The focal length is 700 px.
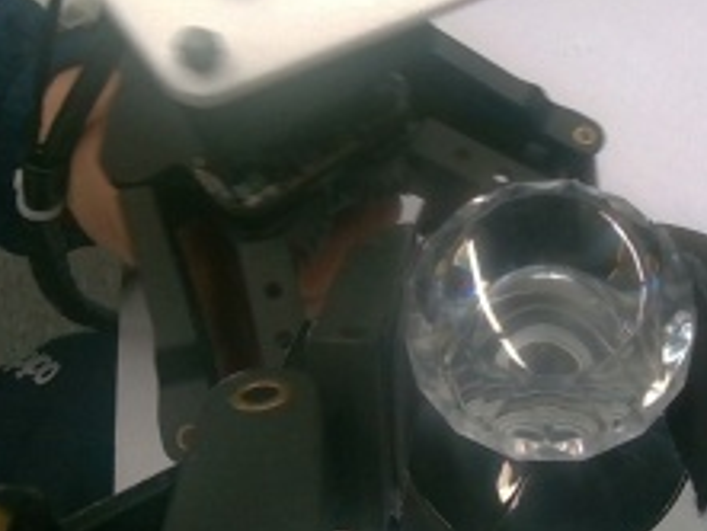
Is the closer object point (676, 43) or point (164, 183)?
point (164, 183)

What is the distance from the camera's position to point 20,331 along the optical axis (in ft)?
3.816

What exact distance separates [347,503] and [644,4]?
0.402 meters

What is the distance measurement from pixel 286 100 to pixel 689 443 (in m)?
0.101

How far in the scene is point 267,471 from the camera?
6.3 centimetres

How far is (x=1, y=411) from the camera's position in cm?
30.2

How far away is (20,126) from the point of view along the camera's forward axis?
0.215 meters

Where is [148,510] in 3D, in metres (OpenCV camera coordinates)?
(-0.019, 0.024, 0.072)

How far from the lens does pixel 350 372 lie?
0.253 ft

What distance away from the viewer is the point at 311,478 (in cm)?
6.2

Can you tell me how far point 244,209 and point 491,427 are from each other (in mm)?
77

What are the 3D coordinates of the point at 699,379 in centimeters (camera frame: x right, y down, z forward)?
(4.3, 1.4, 8.1)

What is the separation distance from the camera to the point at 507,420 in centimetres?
7.9

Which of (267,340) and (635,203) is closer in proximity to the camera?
(267,340)

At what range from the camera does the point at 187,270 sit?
143mm

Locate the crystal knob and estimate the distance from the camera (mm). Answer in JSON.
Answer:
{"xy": [545, 311], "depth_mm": 84}

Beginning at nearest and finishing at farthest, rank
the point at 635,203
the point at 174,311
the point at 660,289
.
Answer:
the point at 660,289 < the point at 174,311 < the point at 635,203

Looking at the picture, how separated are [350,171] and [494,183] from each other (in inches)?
1.23
